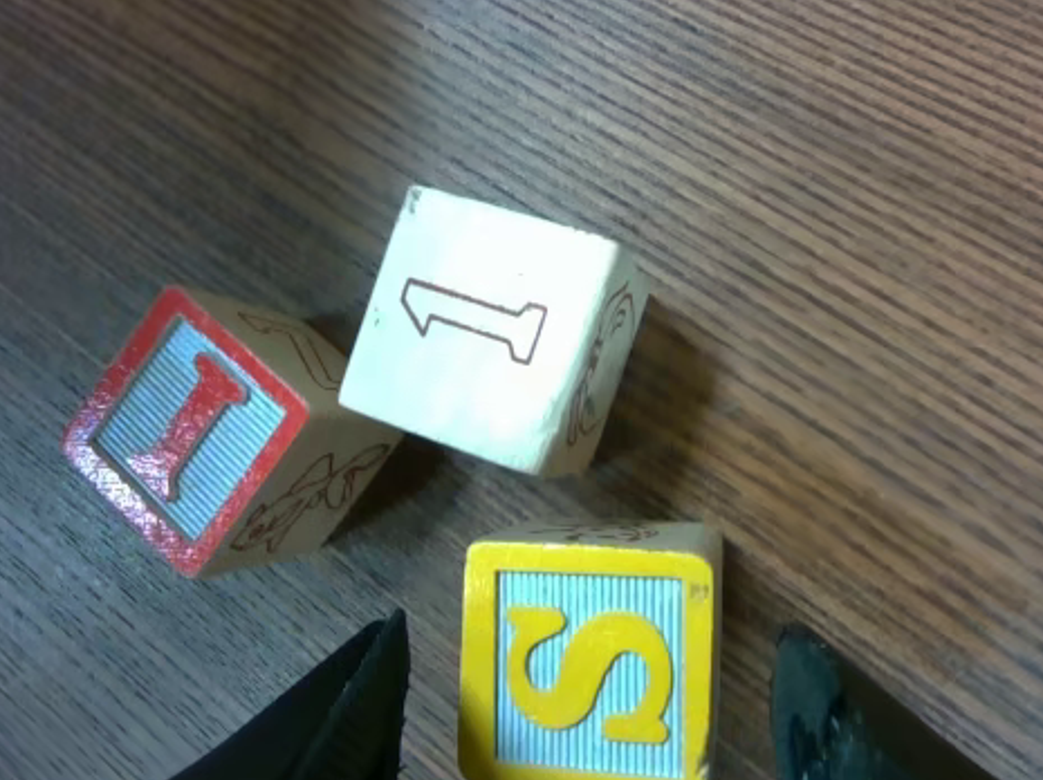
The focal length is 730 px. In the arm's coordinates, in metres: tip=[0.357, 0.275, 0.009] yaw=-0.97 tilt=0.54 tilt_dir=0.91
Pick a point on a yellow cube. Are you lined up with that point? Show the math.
Yellow cube: pixel (593, 595)
Going straight down, the gripper lands at: (587, 657)
Error right in the picture ~ 0.002 m
Error up in the picture ~ 0.011 m
Picture right, in the arm's axes = (cos(yaw), sin(yaw)) = (cos(-0.97), sin(-0.97)) = (0.565, -0.825)
Picture up, in the arm's axes = (-sin(yaw), cos(yaw)) = (0.825, 0.565)
Move = error right * picture right + error up * picture up = 0.002 * (0.565, -0.825) + 0.011 * (0.825, 0.565) = (0.010, 0.005) m
Target = tip + move = (0.357, 0.275) + (0.010, 0.005) = (0.367, 0.280) m
Distance to move = sqrt(0.010**2 + 0.005**2) = 0.011 m
Lined up (within 0.02 m)? 0.011 < 0.02, so yes
